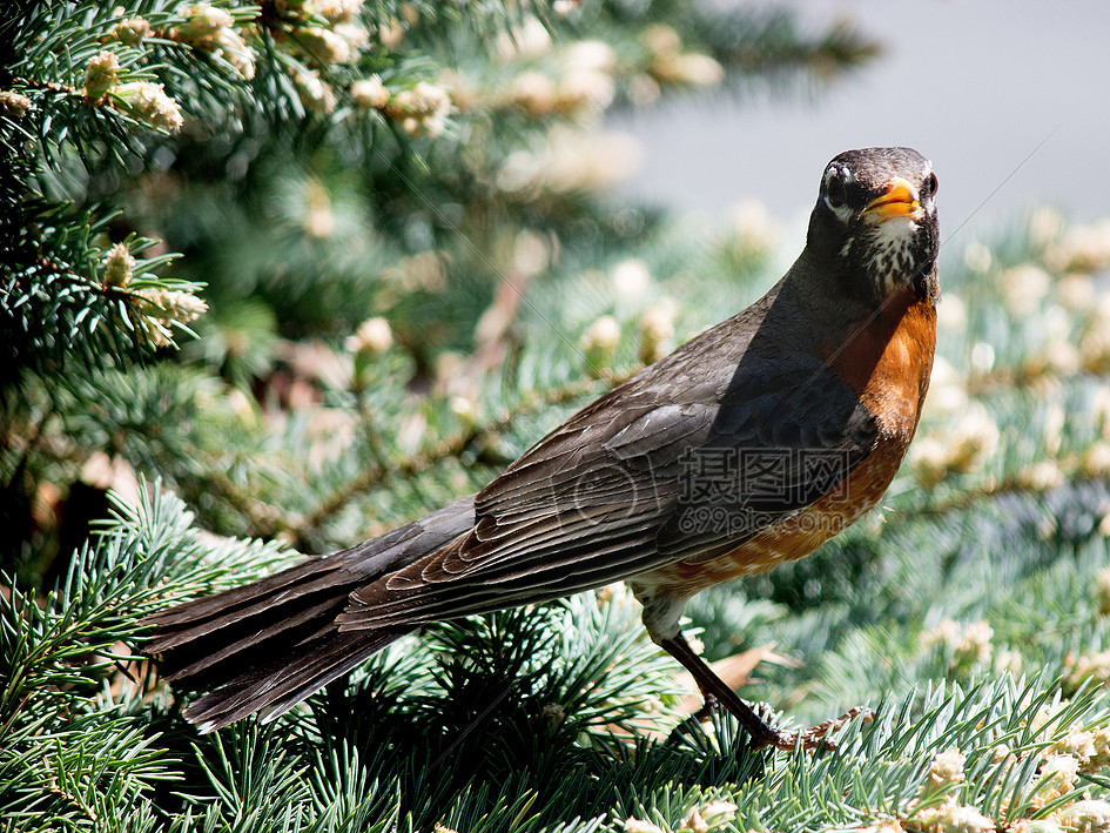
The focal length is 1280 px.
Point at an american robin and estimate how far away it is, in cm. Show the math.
Pixel: (636, 475)
Edge pixels: (196, 723), (935, 301)
Size in the image = sqrt((935 - 196)^2 + (723 - 301)^2) = 851 px
True size: about 21.0 cm
Depth = focal length * true size / size in the image = 1280 * 21.0 / 851 = 31.6 cm
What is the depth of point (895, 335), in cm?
33.4
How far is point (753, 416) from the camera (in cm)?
32.6
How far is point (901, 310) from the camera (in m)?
0.337
